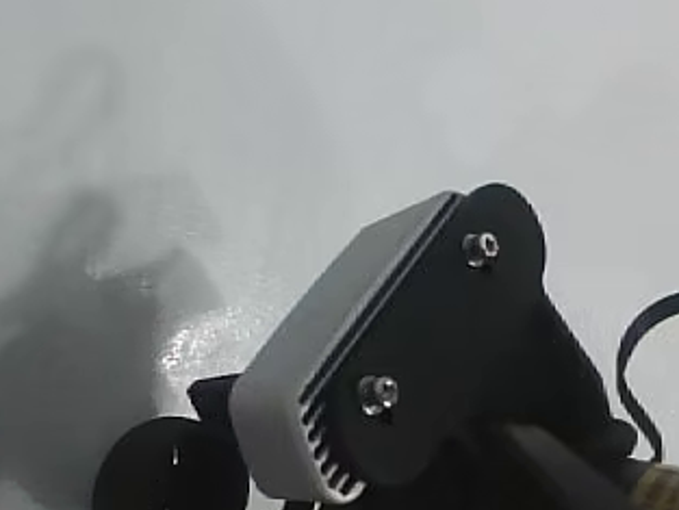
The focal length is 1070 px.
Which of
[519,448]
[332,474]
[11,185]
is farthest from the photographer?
[11,185]

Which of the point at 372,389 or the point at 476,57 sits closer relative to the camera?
the point at 372,389

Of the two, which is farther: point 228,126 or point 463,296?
point 228,126

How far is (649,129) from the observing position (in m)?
0.484

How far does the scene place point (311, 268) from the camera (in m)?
0.374

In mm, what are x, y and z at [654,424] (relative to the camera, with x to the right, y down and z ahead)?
(134, 72, 484)

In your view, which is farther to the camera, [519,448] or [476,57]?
[476,57]

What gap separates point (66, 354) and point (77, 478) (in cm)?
3.7

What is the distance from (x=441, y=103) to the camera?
1.358 ft

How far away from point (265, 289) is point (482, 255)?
172 mm

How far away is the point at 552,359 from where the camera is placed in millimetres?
215

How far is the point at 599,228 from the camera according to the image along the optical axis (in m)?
0.464

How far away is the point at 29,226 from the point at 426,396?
16.5 centimetres

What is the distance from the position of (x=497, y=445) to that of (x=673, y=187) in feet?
1.307

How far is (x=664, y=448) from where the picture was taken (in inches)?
18.99

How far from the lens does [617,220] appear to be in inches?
18.51

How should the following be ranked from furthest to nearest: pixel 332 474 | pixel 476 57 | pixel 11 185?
pixel 476 57 > pixel 11 185 > pixel 332 474

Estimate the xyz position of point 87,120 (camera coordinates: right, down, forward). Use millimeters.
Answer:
(-77, -42, 323)

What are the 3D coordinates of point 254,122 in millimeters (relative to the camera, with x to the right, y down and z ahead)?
(-29, -45, 362)

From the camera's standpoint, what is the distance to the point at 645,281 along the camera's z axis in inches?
18.84

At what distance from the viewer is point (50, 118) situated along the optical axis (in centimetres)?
31.5

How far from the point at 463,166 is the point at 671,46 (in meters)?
0.137

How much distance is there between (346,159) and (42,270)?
0.403 feet
